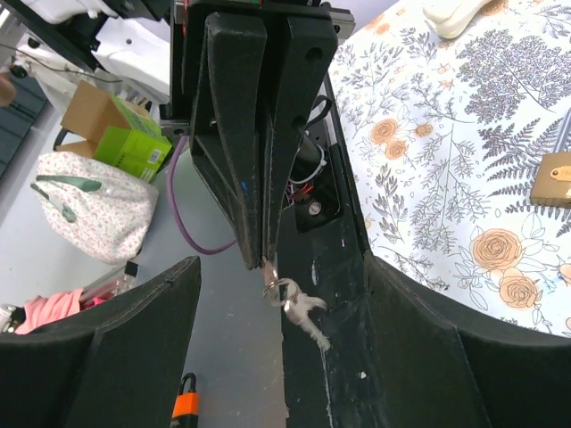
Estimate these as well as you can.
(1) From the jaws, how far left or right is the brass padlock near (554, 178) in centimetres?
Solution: The lateral shift required before the jaws line up with the brass padlock near (554, 178) is 22.4 cm to the right.
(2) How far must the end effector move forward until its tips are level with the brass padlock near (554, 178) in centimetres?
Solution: The brass padlock near (554, 178) lies ahead of the gripper tips, along the gripper axis, by 13.0 cm.
